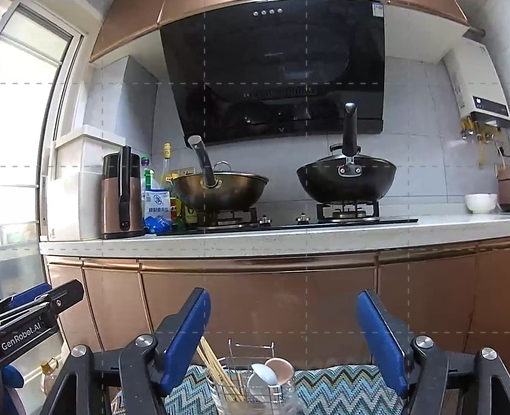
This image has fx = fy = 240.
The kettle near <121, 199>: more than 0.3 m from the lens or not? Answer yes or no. Yes
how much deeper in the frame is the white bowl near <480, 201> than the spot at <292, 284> Roughly 0.248 m farther from the camera.
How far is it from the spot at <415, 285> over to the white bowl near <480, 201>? It's about 0.737 m.
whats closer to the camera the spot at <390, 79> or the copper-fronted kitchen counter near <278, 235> The copper-fronted kitchen counter near <278, 235>.
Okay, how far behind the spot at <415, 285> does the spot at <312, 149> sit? The spot at <312, 149> is 0.620 m farther back.
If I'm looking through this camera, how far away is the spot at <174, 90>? It's 0.944 m away.
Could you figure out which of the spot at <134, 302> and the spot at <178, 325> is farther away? It would be the spot at <134, 302>.
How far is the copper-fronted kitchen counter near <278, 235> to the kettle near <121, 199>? Approximately 0.461 m.
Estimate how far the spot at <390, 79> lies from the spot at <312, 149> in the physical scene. ~0.591 m
